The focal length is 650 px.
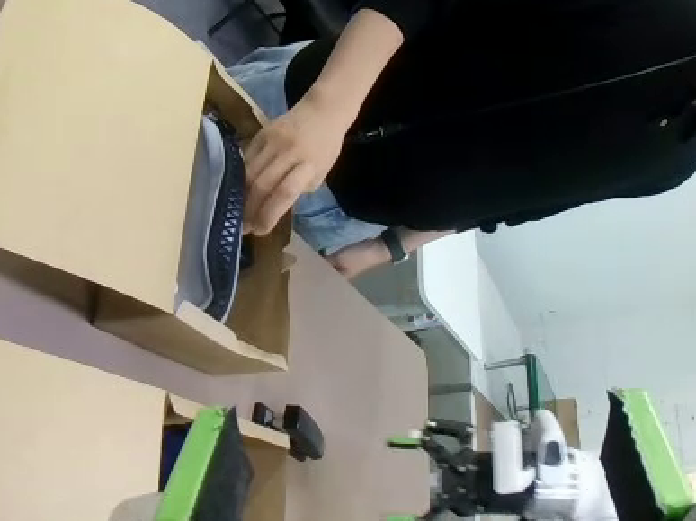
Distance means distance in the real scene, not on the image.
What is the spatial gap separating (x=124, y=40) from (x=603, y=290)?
3830 mm

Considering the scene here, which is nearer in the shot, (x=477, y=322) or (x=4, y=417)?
(x=4, y=417)

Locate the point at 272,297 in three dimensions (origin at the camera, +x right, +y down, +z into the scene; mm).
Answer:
(-76, 37, 652)

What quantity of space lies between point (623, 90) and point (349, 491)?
2.155 ft

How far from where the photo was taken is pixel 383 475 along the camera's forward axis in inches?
40.39

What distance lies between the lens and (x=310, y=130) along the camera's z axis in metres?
0.63

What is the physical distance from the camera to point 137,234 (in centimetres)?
45.5

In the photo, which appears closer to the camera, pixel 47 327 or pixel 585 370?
pixel 47 327

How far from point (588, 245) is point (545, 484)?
3173 millimetres

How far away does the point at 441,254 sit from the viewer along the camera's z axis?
1667mm

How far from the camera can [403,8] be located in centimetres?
67.6

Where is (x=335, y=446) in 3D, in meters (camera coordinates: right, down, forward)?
(-0.020, 0.258, 0.881)

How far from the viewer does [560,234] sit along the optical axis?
11.730 ft

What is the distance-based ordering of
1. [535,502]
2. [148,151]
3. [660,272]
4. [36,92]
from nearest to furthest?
[36,92] → [148,151] → [535,502] → [660,272]

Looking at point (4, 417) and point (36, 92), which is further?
point (36, 92)

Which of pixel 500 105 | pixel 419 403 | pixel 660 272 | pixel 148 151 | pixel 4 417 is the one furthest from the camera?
pixel 660 272

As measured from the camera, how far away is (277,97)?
91.7cm

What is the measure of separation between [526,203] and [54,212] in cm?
64.2

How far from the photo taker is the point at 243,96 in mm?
618

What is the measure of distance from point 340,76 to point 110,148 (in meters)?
0.28

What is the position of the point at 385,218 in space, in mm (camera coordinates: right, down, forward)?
(55, -62, 957)

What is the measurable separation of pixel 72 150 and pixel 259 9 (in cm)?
220.7

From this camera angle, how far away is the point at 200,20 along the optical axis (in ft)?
6.82
